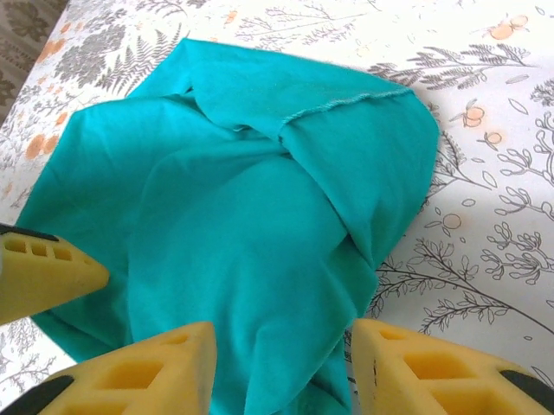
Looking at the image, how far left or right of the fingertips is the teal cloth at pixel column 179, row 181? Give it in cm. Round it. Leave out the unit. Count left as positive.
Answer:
6
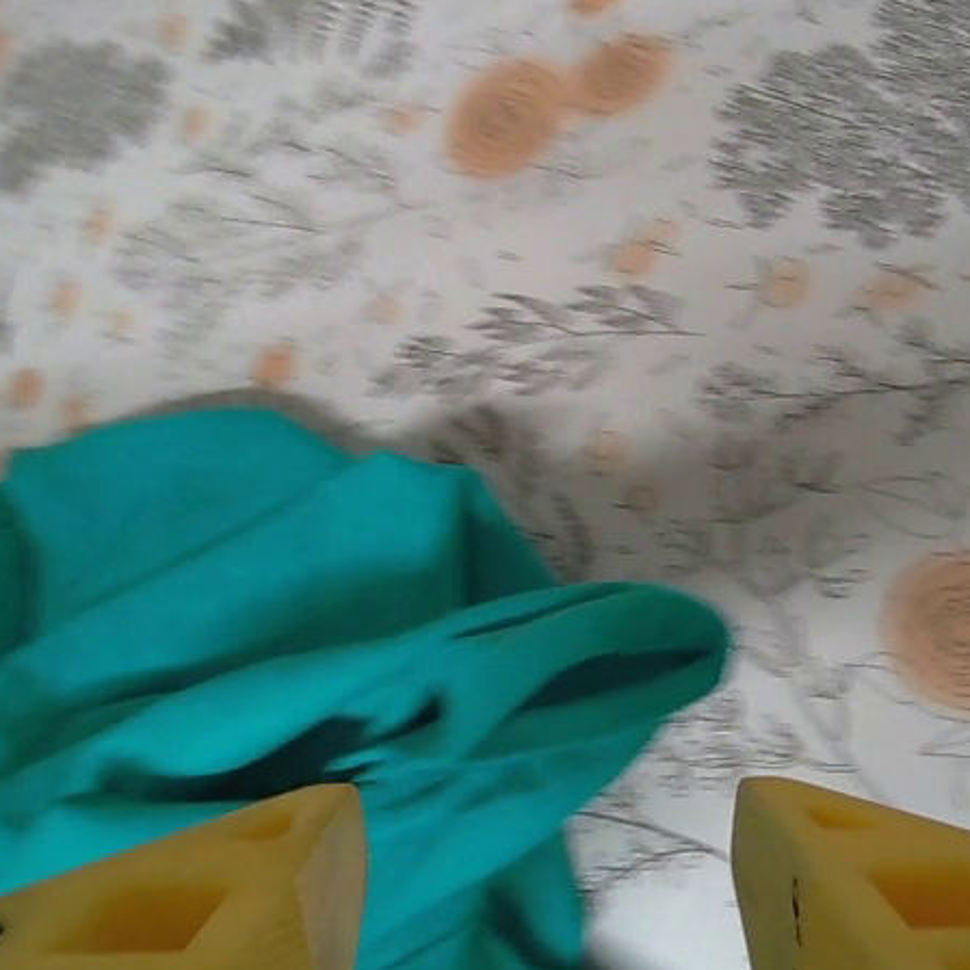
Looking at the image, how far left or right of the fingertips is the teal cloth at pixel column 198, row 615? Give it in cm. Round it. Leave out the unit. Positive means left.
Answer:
10
